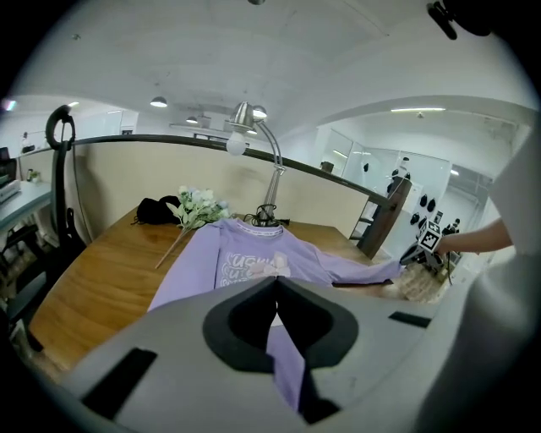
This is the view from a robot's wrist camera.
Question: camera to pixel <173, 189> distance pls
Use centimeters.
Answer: 44.8 centimeters

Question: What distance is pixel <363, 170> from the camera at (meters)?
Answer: 3.222 meters

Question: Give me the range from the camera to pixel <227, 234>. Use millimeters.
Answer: 366 millimeters

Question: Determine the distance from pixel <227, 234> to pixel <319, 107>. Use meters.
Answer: 3.178 meters

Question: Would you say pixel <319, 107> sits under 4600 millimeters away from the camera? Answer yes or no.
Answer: Yes

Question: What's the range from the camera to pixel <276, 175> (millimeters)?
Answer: 406 millimeters

